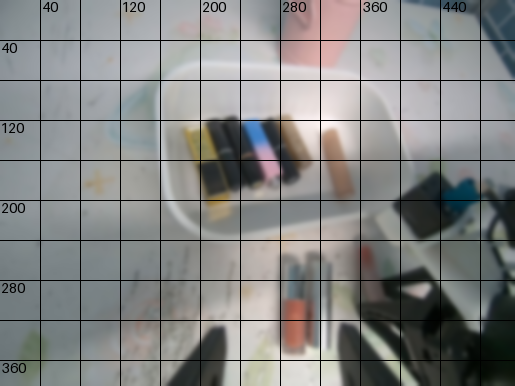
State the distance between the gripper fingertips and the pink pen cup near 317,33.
30.3 cm in a straight line.
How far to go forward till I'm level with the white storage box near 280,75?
Something like 21.0 cm.
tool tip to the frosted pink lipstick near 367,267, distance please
About 17.8 cm.
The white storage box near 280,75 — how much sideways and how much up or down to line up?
Shift 0.2 cm left and 10.1 cm up.
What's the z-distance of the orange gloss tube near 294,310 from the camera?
About 20.5 cm from the camera.
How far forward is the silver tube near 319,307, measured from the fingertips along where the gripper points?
About 8.3 cm along the axis.
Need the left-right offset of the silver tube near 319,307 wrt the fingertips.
Close to 3.6 cm right.
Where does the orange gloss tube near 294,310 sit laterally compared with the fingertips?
1.2 cm right, more or less.
